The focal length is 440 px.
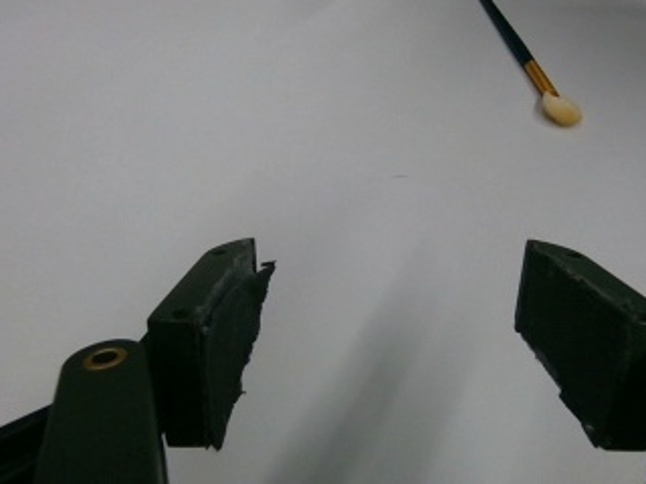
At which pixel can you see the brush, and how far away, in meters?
(531, 67), 0.271 meters

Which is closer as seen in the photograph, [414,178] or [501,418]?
[501,418]

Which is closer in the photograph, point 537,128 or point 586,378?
point 586,378

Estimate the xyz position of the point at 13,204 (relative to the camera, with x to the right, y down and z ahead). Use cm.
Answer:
(-13.8, -1.7, 20.4)

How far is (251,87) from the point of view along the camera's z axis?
0.255m

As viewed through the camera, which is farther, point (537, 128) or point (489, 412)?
point (537, 128)

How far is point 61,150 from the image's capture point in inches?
8.79

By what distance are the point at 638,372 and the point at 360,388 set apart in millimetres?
107

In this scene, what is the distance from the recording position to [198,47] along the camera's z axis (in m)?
0.275

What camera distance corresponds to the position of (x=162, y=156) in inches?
8.80

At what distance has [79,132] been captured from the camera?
23.1 cm

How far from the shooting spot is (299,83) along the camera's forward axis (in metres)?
0.259

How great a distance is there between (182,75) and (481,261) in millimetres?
197

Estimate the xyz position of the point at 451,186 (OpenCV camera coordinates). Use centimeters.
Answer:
(6.5, -2.8, 21.8)

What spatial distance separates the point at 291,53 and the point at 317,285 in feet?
0.541

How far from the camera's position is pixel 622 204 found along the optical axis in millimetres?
215

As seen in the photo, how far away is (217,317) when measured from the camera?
7.5cm

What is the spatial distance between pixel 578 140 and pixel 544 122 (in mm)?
22
